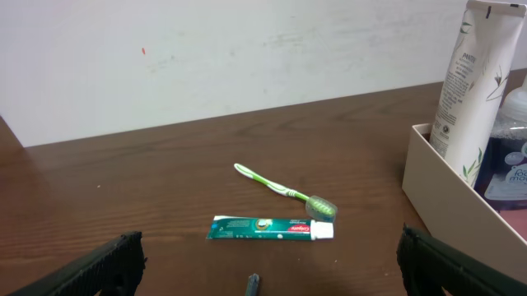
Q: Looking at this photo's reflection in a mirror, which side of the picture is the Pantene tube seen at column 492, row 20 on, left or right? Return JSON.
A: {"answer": "left"}
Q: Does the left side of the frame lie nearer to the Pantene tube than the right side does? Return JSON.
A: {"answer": "no"}
